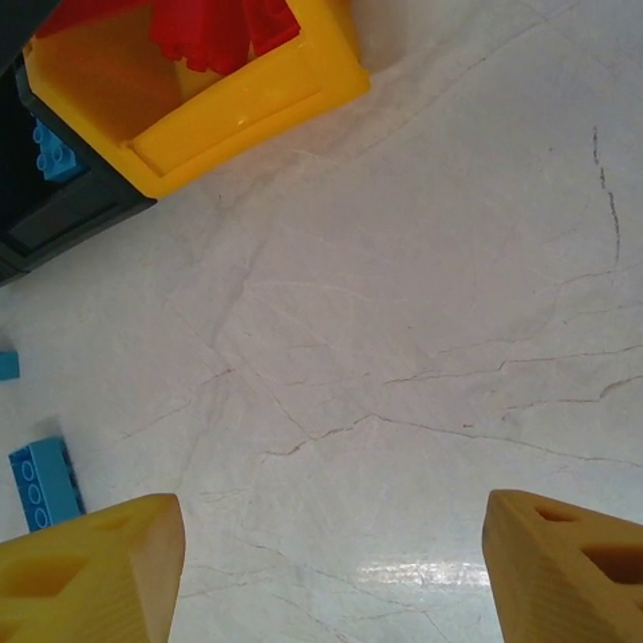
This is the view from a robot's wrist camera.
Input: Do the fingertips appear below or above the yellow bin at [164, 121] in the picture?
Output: The fingertips appear below the yellow bin at [164, 121] in the picture.
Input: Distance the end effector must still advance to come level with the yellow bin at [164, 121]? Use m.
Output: Close to 0.165 m.
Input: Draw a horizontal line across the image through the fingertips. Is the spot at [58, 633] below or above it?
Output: The spot at [58, 633] appears below the fingertips in the image.
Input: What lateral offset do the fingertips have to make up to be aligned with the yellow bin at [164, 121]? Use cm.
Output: Approximately 6.9 cm left.
